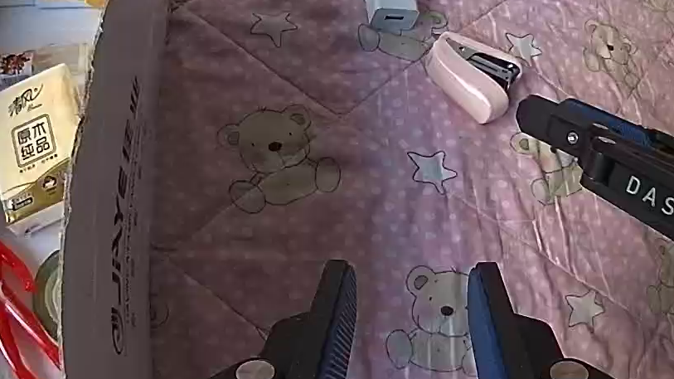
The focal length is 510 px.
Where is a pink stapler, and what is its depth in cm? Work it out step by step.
Pixel: (477, 75)
Edges: (426, 62), (508, 93)
Apparent size = sqrt((508 - 426)^2 + (93 - 62)^2) = 88 px
True size ≈ 5.4 cm
Depth = focal length * true size / apparent size = 510 * 5.4 / 88 = 31.3 cm
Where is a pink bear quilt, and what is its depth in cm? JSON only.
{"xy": [326, 97], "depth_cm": 29.2}
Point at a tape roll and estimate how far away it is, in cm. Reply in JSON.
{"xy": [46, 288], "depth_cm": 18.9}
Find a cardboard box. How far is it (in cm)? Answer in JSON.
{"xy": [128, 113], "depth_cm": 17.3}
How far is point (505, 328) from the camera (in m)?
0.094
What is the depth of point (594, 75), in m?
0.373
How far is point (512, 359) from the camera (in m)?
0.085
